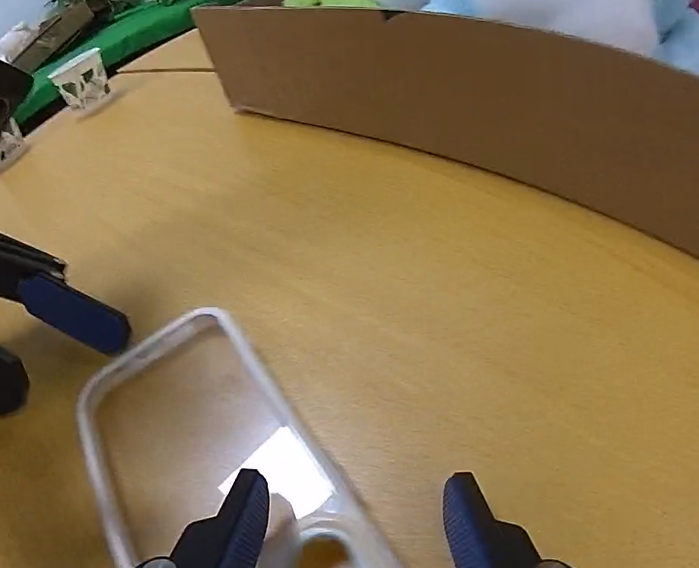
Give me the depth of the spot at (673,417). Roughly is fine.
11 centimeters
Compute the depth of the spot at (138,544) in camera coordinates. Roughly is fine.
12 centimeters
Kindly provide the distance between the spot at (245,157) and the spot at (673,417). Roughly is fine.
24 centimeters
